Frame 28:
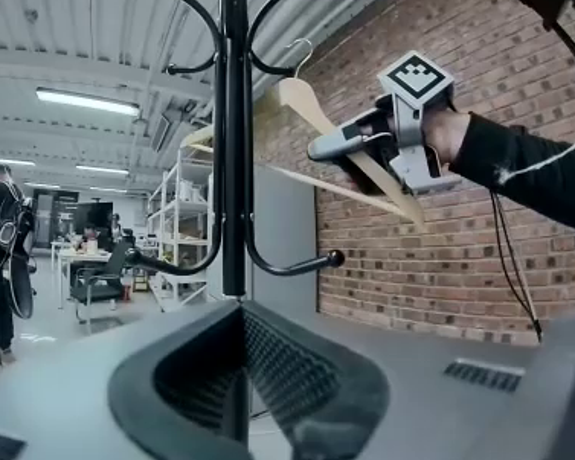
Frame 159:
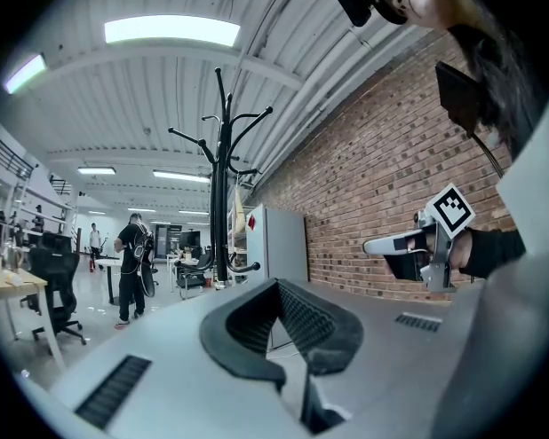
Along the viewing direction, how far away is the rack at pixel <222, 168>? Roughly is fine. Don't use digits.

four hundred thirteen millimetres

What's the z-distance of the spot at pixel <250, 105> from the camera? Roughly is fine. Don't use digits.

one thousand four hundred eighty-eight millimetres

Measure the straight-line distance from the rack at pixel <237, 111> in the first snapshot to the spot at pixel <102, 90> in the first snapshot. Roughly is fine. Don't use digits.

three thousand one hundred millimetres

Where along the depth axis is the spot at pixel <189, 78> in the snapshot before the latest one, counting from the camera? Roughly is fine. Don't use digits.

two thousand one hundred eighty-four millimetres

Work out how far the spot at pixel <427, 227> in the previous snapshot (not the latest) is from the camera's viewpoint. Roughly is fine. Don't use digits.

one thousand fifty-one millimetres

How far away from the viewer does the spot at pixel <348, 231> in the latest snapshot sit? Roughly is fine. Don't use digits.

one thousand eighty millimetres

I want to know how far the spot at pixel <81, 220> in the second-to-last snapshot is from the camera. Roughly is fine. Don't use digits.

two thousand nine hundred fifty-one millimetres

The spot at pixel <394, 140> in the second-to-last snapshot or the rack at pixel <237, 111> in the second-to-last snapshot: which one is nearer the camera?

the spot at pixel <394, 140> in the second-to-last snapshot

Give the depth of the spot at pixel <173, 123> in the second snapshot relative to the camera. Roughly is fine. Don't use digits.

one thousand four hundred ninety-six millimetres

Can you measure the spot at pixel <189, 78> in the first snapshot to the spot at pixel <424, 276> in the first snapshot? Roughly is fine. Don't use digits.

two thousand nine hundred fourteen millimetres

